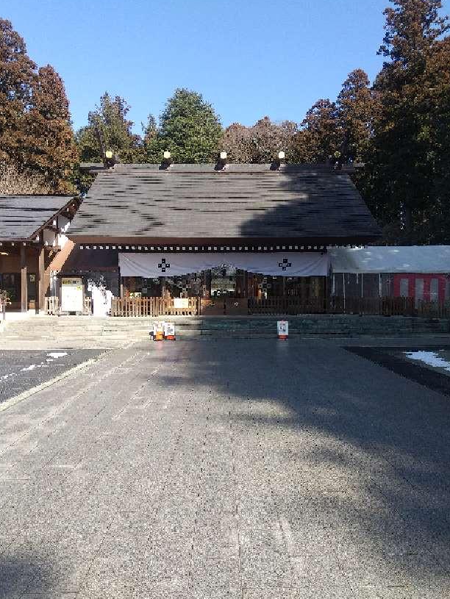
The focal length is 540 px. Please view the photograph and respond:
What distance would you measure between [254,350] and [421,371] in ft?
17.7

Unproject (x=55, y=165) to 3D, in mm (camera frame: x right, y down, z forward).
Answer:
(-12988, -10313, 41755)

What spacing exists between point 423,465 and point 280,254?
19.8m

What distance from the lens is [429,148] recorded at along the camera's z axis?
36535mm

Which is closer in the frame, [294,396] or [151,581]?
[151,581]

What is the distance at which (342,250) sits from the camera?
25.4 m

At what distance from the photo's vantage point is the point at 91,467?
17.4ft

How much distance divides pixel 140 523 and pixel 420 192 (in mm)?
38716

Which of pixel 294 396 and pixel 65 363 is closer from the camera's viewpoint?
pixel 294 396

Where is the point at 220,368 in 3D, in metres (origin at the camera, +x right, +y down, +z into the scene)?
(-0.09, 1.55, 12.15)

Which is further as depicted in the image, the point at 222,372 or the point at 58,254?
the point at 58,254

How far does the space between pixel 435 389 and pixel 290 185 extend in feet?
65.1

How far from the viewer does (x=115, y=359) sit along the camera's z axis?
1411 cm

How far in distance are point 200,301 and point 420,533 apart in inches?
810

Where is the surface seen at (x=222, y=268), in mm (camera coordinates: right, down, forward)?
(-117, -1423, 24999)

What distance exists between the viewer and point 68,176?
43.4 m

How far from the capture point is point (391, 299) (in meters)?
22.8

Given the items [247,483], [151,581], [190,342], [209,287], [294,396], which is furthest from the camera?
[209,287]

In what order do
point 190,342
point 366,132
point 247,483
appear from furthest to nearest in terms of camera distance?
point 366,132, point 190,342, point 247,483

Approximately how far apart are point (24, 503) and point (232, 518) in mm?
1701

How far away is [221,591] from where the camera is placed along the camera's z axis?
9.83 ft

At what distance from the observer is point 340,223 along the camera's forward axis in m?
25.0

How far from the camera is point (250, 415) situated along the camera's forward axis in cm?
746
